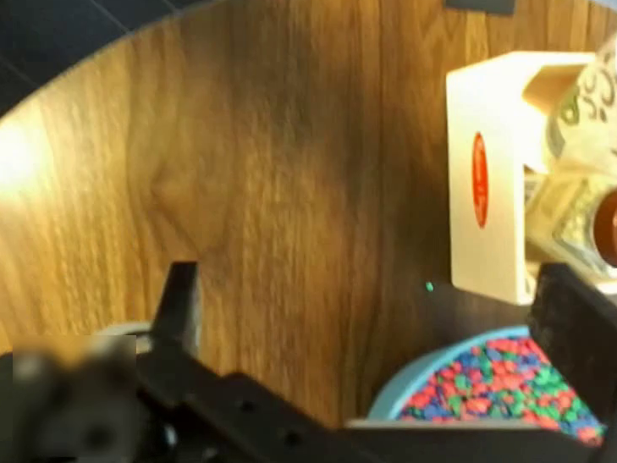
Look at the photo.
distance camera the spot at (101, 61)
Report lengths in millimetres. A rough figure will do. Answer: 312mm
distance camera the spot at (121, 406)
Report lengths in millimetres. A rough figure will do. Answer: 110mm
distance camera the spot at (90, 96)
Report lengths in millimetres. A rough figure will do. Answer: 311mm
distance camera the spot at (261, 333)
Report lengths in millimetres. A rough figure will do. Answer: 355mm
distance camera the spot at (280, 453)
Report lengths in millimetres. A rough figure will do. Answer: 82mm
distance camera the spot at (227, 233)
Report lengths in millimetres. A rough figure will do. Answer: 342mm
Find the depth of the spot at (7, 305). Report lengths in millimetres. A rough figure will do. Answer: 305mm
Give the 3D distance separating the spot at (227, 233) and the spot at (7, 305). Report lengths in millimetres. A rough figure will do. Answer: 121mm
